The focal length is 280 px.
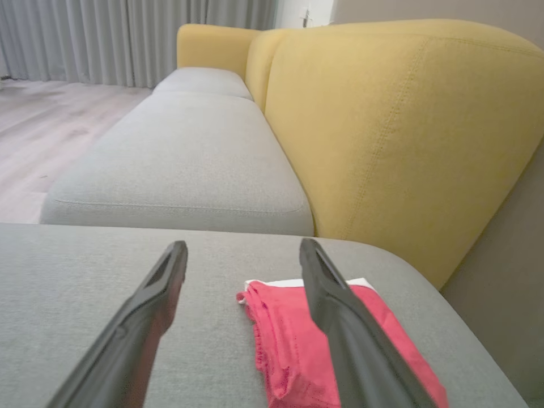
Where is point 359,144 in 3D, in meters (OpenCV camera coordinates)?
(0.149, -0.102, 0.509)

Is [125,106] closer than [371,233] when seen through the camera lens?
No

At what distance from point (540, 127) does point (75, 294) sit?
0.70 meters

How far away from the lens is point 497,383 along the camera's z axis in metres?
0.28

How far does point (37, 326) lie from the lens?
0.700 ft

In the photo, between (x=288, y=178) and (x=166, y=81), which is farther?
(x=166, y=81)

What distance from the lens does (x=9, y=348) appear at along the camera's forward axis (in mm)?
192

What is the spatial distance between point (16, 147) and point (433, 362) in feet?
6.58

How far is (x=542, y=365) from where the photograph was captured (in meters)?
0.52

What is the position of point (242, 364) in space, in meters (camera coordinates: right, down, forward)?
(-0.025, 0.138, 0.228)

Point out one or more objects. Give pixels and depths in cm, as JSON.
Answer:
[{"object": "yellow backrest", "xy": [386, 131], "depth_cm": 47.0}, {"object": "folded garment", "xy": [285, 334], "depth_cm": 20.5}]

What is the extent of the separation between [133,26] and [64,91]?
1047 mm

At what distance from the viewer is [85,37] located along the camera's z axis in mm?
2958

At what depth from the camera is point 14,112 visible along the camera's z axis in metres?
1.92

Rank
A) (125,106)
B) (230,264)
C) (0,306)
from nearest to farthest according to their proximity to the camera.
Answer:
(0,306)
(230,264)
(125,106)

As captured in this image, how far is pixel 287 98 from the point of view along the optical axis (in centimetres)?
101.1

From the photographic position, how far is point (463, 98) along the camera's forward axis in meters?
0.44

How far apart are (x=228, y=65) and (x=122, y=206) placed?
234.7cm
